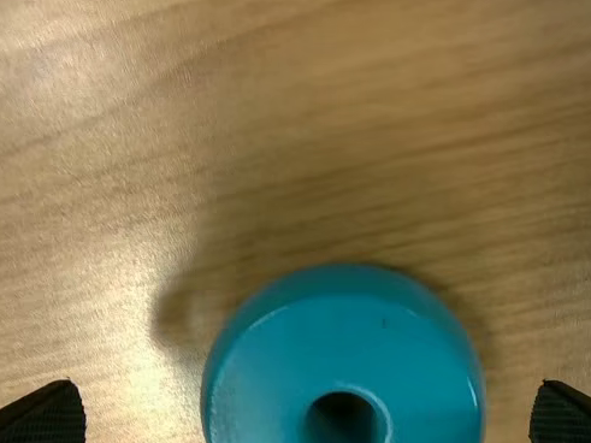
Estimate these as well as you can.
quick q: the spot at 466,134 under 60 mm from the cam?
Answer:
no
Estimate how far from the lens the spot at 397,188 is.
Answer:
about 108 mm
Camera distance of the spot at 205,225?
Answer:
about 113 mm
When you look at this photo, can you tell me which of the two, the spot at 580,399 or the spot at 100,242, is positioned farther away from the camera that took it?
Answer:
the spot at 100,242
